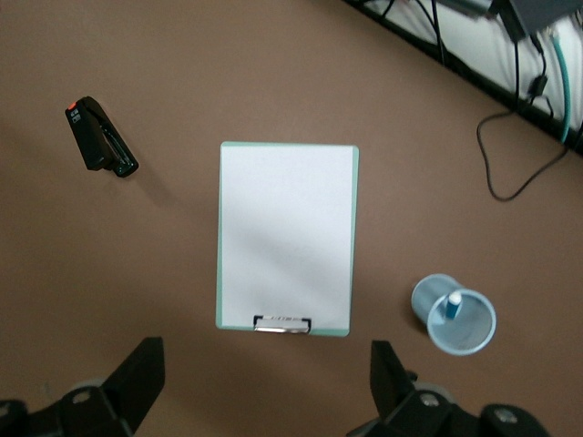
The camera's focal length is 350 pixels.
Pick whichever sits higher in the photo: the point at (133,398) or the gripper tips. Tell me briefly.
The gripper tips are higher in the photo.
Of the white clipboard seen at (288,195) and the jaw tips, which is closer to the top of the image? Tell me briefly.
The white clipboard seen at (288,195) is closer to the top edge than the jaw tips.
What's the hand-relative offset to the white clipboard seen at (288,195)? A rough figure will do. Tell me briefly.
You'd move 1 cm right, 5 cm up and 41 cm forward.
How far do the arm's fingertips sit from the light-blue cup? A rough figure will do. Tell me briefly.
Something like 44 cm.
